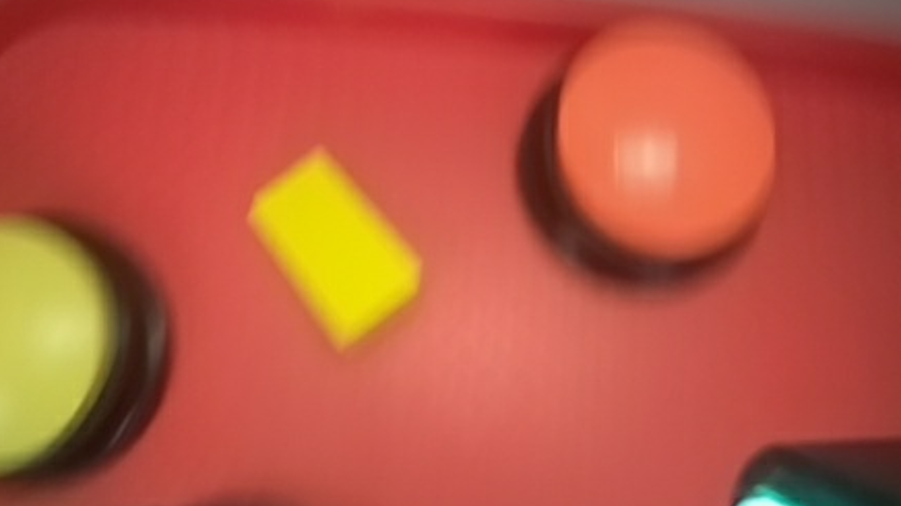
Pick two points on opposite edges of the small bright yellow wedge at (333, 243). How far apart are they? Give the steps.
Real span ≈ 6.1 cm
Edges: (282, 176), (390, 319)
Span in pixels = √((390 - 282)² + (319 - 176)²) = 179 px
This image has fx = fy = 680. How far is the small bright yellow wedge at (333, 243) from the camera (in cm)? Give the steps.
Distance = focal length × real span / span in pixels = 680 × 6.1 / 179 = 23.2 cm
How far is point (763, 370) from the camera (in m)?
0.241
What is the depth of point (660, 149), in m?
0.213
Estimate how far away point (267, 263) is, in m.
0.231
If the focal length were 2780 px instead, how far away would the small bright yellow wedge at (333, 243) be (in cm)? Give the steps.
Distance = focal length × real span / span in pixels = 2780 × 6.1 / 179 = 94.7 cm
